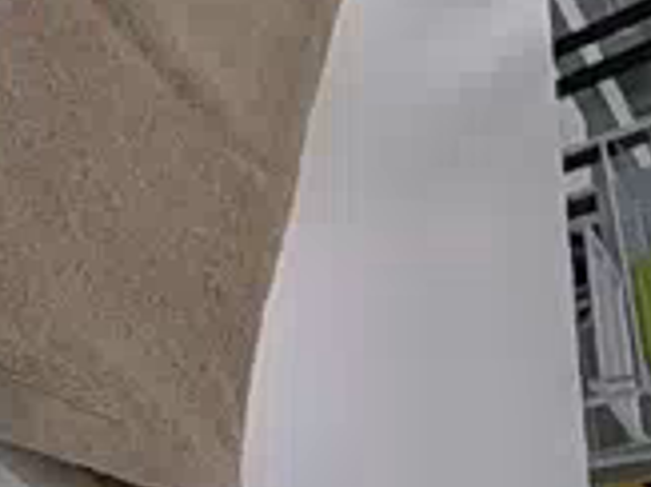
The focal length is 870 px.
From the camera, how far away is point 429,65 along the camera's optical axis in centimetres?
68.9

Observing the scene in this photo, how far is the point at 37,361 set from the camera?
0.24 metres

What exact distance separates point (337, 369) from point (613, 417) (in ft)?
6.47

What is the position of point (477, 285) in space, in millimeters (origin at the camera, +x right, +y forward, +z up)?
(103, 623, -31)

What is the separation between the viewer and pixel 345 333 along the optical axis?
0.44 m

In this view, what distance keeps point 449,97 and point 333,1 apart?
189mm

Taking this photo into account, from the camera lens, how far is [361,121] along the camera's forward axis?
54.4 cm

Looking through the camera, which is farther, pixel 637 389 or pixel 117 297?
pixel 637 389

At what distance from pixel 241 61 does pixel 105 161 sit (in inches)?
5.11

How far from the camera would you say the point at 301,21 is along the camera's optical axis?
489 mm

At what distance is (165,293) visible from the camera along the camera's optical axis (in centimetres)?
30.7

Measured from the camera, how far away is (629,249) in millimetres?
2030

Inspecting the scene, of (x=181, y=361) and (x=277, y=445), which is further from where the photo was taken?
(x=277, y=445)

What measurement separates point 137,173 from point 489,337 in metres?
0.35

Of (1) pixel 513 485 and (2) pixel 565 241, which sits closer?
(1) pixel 513 485

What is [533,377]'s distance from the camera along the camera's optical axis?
2.167 ft

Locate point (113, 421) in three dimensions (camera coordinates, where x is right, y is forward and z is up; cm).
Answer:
(-6.5, 25.8, -5.5)

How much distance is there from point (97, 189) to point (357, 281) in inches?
7.92

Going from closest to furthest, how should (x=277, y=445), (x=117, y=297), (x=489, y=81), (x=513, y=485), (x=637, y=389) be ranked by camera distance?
(x=117, y=297) → (x=277, y=445) → (x=513, y=485) → (x=489, y=81) → (x=637, y=389)

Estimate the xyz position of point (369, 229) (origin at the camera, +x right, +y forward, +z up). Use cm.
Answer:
(2.3, 50.3, 0.7)

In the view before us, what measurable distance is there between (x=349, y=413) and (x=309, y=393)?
34 millimetres

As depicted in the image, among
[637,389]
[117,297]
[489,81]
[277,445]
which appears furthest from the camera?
[637,389]

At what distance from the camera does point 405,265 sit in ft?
1.74
